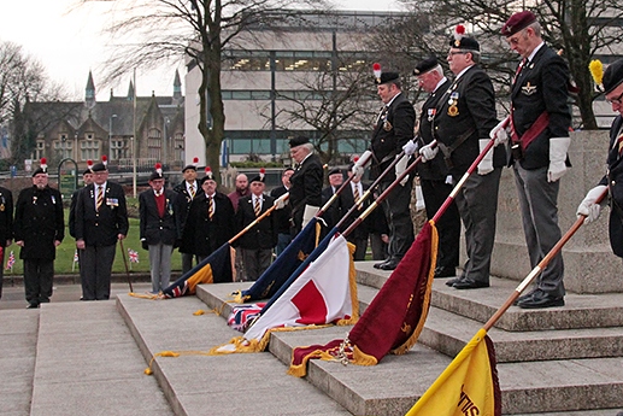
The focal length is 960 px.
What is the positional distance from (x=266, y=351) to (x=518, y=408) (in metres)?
2.94

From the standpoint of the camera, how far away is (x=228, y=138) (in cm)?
6524

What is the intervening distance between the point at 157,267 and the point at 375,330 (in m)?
7.99

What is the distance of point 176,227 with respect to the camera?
14.3 meters

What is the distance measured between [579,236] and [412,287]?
226 cm

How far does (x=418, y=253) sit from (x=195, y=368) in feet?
6.71

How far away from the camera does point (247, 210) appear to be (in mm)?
14789

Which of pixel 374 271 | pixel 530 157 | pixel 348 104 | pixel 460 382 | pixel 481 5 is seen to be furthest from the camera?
pixel 348 104

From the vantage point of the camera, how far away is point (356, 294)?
8321mm

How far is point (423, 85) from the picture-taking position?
888 cm

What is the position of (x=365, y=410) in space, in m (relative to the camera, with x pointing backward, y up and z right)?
(-5.63, -1.18, 0.32)

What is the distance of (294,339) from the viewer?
25.4ft

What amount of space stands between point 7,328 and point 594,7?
66.1 feet

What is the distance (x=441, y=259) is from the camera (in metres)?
8.99

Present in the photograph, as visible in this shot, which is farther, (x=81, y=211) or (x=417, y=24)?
(x=417, y=24)

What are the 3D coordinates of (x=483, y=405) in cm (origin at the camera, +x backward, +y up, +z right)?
(-505, -104, 91)

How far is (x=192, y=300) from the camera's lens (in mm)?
12185

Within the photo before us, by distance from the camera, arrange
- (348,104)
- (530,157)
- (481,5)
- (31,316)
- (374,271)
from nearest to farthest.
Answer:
(530,157) < (374,271) < (31,316) < (481,5) < (348,104)

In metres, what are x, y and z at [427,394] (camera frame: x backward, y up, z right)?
(-4.86, -0.94, 0.58)

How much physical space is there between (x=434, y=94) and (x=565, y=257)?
189 cm

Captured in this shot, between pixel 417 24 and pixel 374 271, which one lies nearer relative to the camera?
pixel 374 271

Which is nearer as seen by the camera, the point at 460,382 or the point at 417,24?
the point at 460,382

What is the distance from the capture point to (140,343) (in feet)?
30.6
